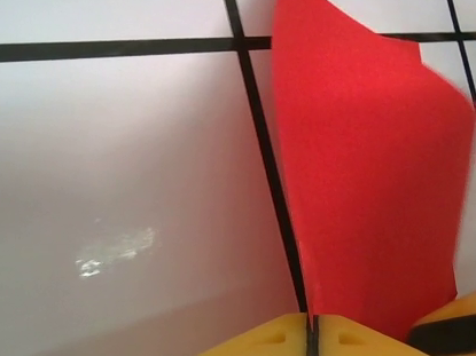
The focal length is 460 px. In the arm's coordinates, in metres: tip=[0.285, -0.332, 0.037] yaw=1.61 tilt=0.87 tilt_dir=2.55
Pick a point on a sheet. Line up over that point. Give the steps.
Sheet: pixel (367, 159)
Where the gripper would land: (250, 324)
Offset right in the image ≈ 0.036 m
Offset up in the image ≈ 0.047 m
Image right, in the arm's axes = (cos(yaw), sin(yaw)) = (cos(1.61), sin(1.61)) = (-0.039, 0.999)
Image up, in the arm's axes = (-sin(yaw), cos(yaw)) = (-0.999, -0.039)
Move = offset right × image right + offset up × image up = 0.036 × (-0.039, 0.999) + 0.047 × (-0.999, -0.039) = (-0.048, 0.034) m
New position = tip + move = (0.285, -0.332) + (-0.048, 0.034) = (0.237, -0.298) m
Length of the move = √((-0.048)² + 0.034²) = 0.059 m
Lined up already (within 0.02 m)? 0.059 ≥ 0.02, so no
